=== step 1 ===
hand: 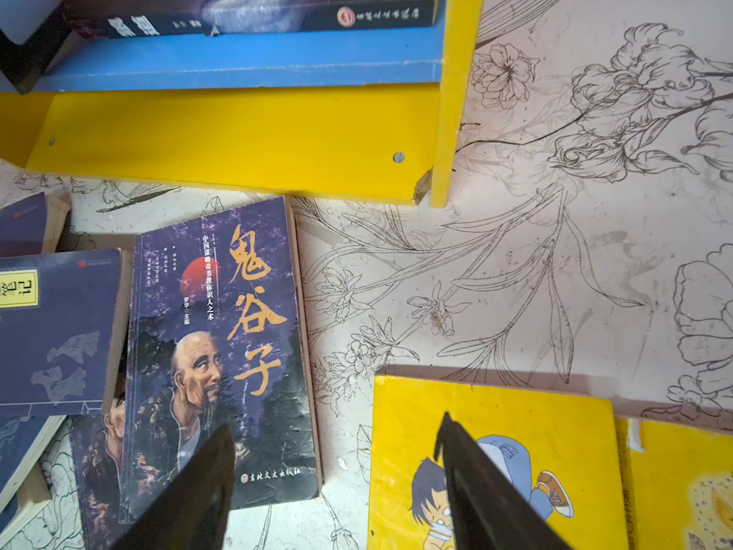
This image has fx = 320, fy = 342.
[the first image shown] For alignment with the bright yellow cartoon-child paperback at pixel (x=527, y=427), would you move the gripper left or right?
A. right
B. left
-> A
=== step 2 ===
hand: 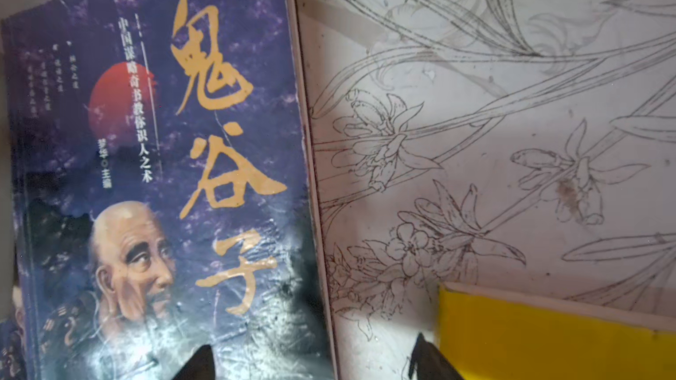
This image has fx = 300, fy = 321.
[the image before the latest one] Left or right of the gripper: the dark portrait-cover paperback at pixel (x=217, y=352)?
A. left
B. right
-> A
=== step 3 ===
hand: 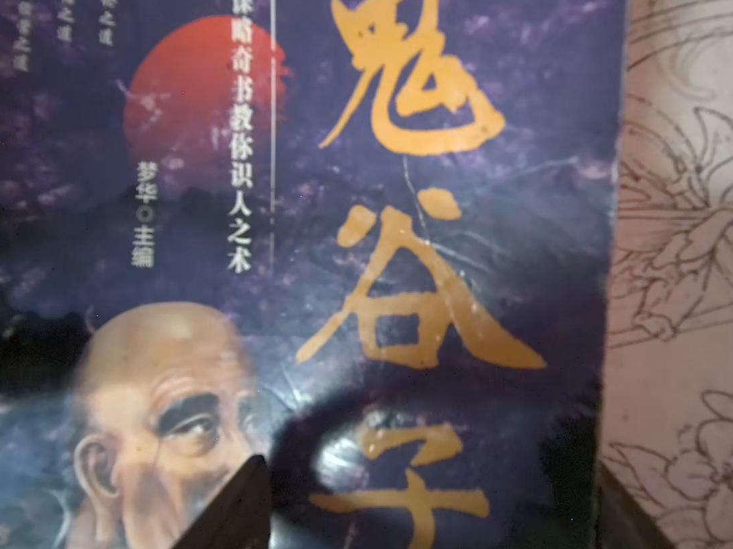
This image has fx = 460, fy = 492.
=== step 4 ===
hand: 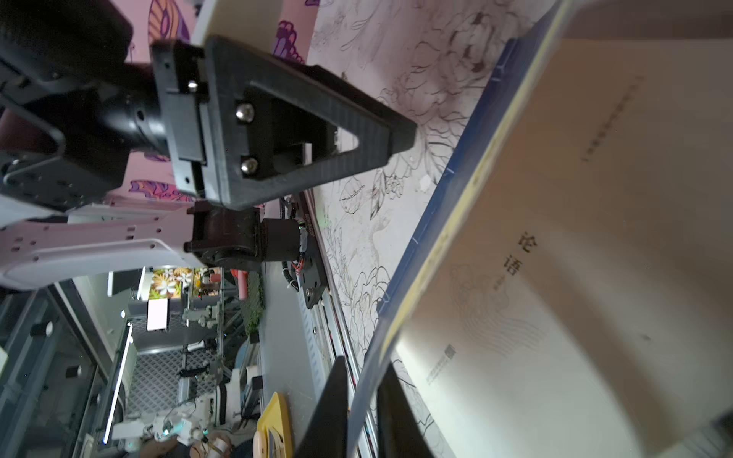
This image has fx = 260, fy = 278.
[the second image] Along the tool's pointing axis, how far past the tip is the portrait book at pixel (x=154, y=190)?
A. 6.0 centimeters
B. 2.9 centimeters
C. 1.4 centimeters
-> A
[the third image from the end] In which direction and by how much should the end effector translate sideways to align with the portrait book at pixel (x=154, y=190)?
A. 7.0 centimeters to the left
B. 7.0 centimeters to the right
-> A
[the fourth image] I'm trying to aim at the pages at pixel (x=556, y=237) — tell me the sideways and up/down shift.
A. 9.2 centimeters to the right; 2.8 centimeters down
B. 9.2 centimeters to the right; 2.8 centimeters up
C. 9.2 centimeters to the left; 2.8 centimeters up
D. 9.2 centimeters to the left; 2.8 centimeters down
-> B
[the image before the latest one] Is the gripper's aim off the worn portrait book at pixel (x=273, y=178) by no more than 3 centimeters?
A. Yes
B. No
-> B
